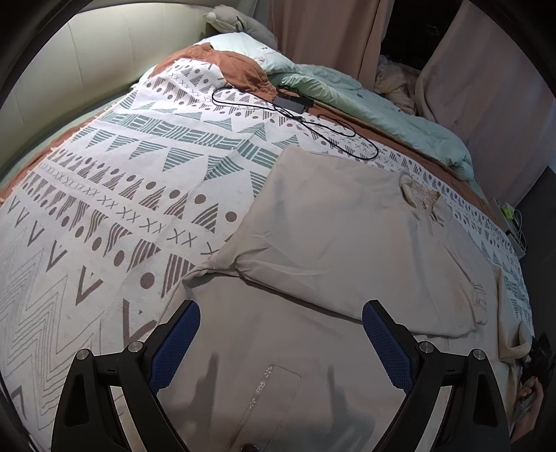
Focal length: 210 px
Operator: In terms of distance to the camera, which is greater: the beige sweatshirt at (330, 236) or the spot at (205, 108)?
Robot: the spot at (205, 108)
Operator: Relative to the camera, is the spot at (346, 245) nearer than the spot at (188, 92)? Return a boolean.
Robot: true
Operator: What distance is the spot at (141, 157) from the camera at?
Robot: 277 mm
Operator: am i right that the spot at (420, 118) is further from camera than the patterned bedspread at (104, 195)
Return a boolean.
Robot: true
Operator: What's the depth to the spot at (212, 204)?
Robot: 247 mm
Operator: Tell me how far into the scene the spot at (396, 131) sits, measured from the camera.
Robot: 685 mm
